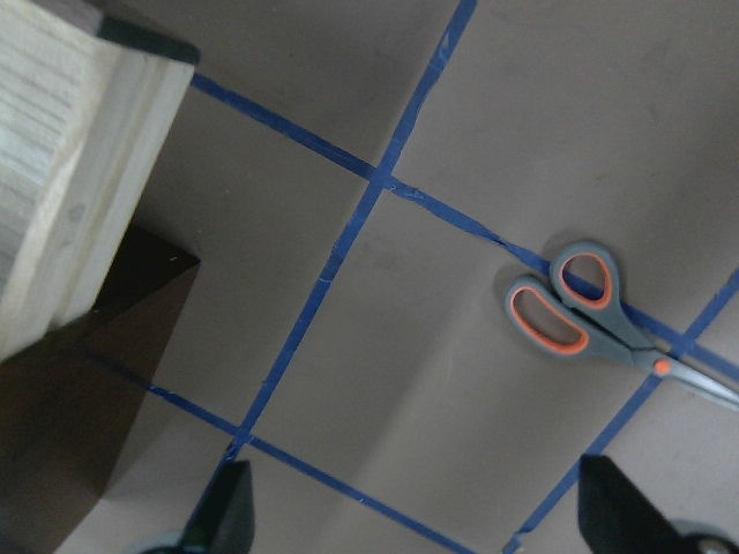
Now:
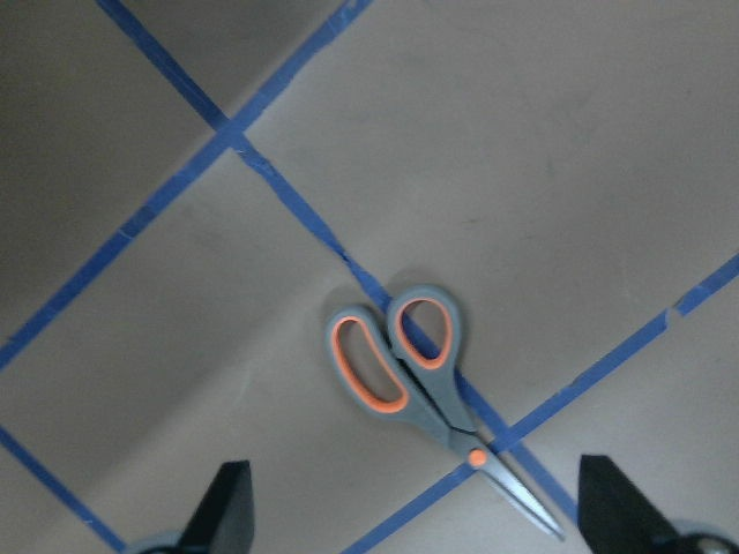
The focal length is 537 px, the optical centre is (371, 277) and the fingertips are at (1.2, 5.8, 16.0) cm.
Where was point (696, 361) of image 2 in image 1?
out of view
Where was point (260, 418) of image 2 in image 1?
[470, 386]
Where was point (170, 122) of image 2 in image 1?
[333, 186]
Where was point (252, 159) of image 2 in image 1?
[403, 192]
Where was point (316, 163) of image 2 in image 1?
[455, 177]
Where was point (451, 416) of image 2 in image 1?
[629, 340]
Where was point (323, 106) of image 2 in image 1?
[447, 131]
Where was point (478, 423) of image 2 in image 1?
[653, 338]
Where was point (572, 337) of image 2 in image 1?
[714, 244]
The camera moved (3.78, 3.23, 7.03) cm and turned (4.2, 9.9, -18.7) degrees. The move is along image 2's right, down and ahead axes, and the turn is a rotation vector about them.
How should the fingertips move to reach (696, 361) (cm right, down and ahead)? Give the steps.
Match in image 1: out of view, so can't triangulate
Depth by eye ≈ 30.0 cm
Right of the camera = (x - centre x) * depth / focal length = (696 - 371) * 30.0 / 537 = 18.2 cm
Down from the camera = (y - centre y) * depth / focal length = (361 - 277) * 30.0 / 537 = 4.7 cm
Offset = (right, down, depth) - fingertips = (18.2, 4.7, 30.0) - (1.2, 5.8, 16.0) = (17.0, -1.1, 14.0) cm
If I closed now, would that point be between the fingertips? no
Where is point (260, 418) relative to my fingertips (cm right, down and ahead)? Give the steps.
Match in image 1: (470, 386)
Lens distortion: small
With the camera's turn undone = (470, 386) rotated by (-4.2, -9.9, 18.7) degrees = (332, 437)
Disparity in x = 332 - 260 = 72 px
Pixels from centre = 332 - 371 = -39 px
Depth = (focal length * move right - pixels from centre * move ahead) / disparity = (537 * 3.78 - (-39) * 7.03) / 72 = (2029.86 - (-274.17)) / 72 = 2304.03 / 72 = 32.0 cm
Right of the camera = (x - centre x) * depth / focal length = (260 - 371) * 32.0 / 537 = -6.6 cm
Down from the camera = (y - centre y) * depth / focal length = (418 - 277) * 32.0 / 537 = 8.4 cm
Offset = (right, down, depth) - fingertips = (-6.6, 8.4, 32.0) - (1.2, 5.8, 16.0) = (-7.8, 2.6, 16.0) cm
If I closed now, would that point be between the fingertips? no
